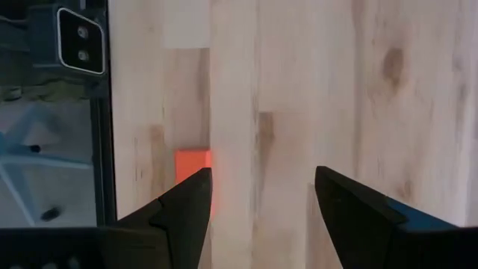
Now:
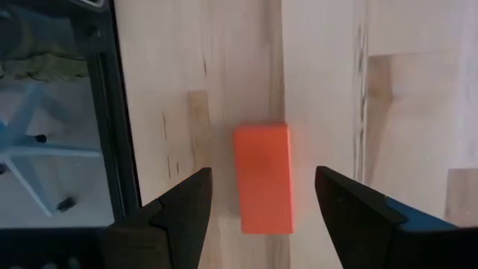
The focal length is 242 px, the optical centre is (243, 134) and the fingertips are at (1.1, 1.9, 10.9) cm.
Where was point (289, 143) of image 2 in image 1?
[212, 163]
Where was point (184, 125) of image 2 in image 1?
[148, 147]
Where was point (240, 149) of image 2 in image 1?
[180, 164]
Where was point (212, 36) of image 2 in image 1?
[168, 92]
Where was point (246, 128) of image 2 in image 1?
[184, 151]
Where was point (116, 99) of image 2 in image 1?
[106, 127]
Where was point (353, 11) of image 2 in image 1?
[250, 85]
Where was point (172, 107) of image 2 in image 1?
[141, 134]
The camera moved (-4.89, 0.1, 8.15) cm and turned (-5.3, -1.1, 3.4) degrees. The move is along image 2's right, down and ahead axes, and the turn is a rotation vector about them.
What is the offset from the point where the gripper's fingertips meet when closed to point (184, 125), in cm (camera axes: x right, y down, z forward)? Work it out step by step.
Same point in image 1: (148, 147)
Lens distortion: small
Corrected for the turn = (148, 147) rotated by (5.3, 1.1, -3.4) degrees = (154, 130)
Shift in x = 154 − 184 = -30 px
Pixels from centre = 154 − 243 = -89 px
Depth = (focal length × move right − pixels from centre × move ahead) ÷ shift = (242 × (-4.89) − (-89) × 8.15) ÷ (-30) = (-1183.38 − (-725.35)) ÷ (-30) = -458.03 ÷ (-30) = 15.3 cm
Right of the camera = (x − centre x) × depth ÷ focal length = (184 − 243) × 15.3 ÷ 242 = -3.7 cm
Down from the camera = (y − centre y) × depth ÷ focal length = (125 − 134) × 15.3 ÷ 242 = -0.6 cm
From the fingertips = (right, down, depth) − fingertips = (-3.7, -0.6, 15.3) − (1.1, 1.9, 10.9) = (-4.8, -2.5, 4.4) cm
Between the fingers? no
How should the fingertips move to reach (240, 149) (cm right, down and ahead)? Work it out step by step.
Same point in image 1: (180, 164)
Lens distortion: small
Corrected for the turn = (180, 164) rotated by (5.3, 1.1, -3.4) degrees = (187, 145)
Shift in x = 187 − 240 = -53 px
Pixels from centre = 187 − 243 = -56 px
Depth = (focal length × move right − pixels from centre × move ahead) ÷ shift = (242 × (-4.89) − (-56) × 8.15) ÷ (-53) = (-1183.38 − (-456.4)) ÷ (-53) = -726.98 ÷ (-53) = 13.7 cm
Right of the camera = (x − centre x) × depth ÷ focal length = (240 − 243) × 13.7 ÷ 242 = -0.2 cm
Down from the camera = (y − centre y) × depth ÷ focal length = (149 − 134) × 13.7 ÷ 242 = 0.8 cm
From the fingertips = (right, down, depth) − fingertips = (-0.2, 0.8, 13.7) − (1.1, 1.9, 10.9) = (-1.3, -1.1, 2.8) cm
Between the fingers? no
